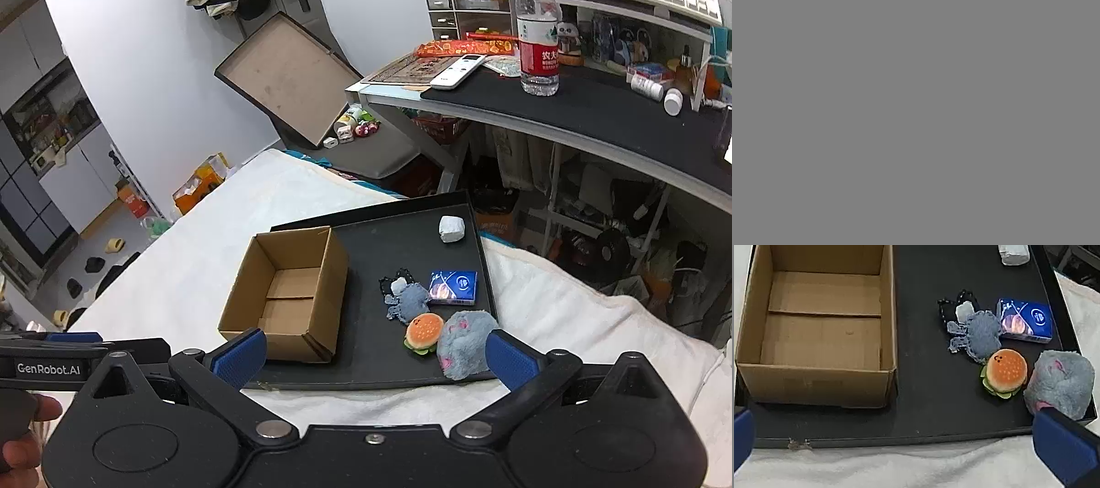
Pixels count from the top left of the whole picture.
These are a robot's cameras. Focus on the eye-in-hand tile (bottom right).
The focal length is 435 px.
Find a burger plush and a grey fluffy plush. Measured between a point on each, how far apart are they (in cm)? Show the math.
Burger plush: pixel (1005, 374), depth ≈ 49.2 cm
Grey fluffy plush: pixel (1061, 384), depth ≈ 45.4 cm
Difference across the image ≈ 5.6 cm
Depth difference = 49.2 − 45.4 = 3.8 cm
Straight-line distance = √(difference across the image² + depth difference²) = √(5.6² + 3.8²) = 6.8 cm
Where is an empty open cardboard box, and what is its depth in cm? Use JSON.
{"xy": [819, 310], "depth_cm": 54.4}
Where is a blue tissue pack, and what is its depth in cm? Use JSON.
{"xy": [1026, 319], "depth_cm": 54.9}
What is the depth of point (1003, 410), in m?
0.498
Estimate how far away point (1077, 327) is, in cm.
56.6
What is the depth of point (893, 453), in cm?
45.2
